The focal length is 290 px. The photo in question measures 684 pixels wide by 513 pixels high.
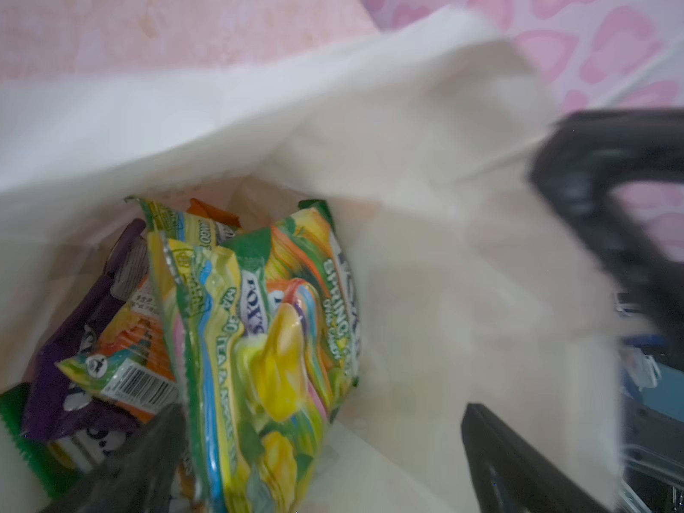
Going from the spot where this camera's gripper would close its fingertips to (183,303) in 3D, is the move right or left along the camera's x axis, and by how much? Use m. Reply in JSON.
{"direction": "left", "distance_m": 0.046}

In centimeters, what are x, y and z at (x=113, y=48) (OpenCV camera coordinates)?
(-20.5, -17.5, 24.3)

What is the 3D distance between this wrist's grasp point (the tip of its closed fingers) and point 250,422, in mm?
39

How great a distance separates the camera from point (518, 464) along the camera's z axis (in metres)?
0.070

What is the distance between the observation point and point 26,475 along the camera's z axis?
114mm

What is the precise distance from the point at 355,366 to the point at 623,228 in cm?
15.5

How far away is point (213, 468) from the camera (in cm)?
9.6

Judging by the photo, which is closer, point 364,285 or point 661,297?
point 661,297

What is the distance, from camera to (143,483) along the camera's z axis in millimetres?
69

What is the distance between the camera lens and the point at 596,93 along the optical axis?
0.381 m

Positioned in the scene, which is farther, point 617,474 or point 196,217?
point 196,217

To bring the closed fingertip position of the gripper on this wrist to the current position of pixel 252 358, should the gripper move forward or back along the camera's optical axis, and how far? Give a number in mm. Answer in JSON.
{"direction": "forward", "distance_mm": 23}

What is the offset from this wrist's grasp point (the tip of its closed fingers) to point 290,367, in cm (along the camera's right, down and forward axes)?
(-1.7, -0.1, 4.1)

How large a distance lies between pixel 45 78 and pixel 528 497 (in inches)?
14.73

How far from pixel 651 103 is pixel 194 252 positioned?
514 mm

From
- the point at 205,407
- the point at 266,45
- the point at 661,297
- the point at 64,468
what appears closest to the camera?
the point at 661,297

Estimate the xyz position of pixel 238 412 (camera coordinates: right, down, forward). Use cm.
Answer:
(-4.1, 5.7, 11.0)

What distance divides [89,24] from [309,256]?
0.951ft

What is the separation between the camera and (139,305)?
0.147m

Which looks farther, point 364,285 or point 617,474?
point 364,285

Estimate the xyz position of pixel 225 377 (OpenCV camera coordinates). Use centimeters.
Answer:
(-4.4, 4.3, 10.5)

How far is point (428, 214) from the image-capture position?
5.76 inches

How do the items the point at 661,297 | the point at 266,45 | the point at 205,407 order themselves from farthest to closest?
the point at 266,45, the point at 205,407, the point at 661,297

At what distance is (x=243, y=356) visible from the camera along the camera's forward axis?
11.4cm

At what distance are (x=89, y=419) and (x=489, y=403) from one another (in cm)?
19.6

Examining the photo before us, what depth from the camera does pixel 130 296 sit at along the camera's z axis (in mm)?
151

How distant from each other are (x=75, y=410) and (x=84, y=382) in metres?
0.019
